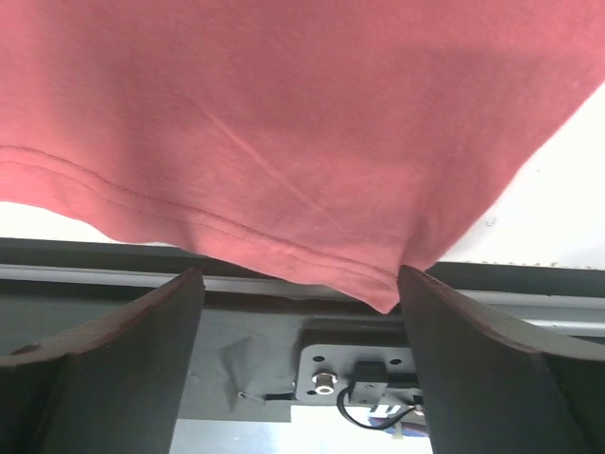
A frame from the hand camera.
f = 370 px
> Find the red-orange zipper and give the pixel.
no red-orange zipper in this image
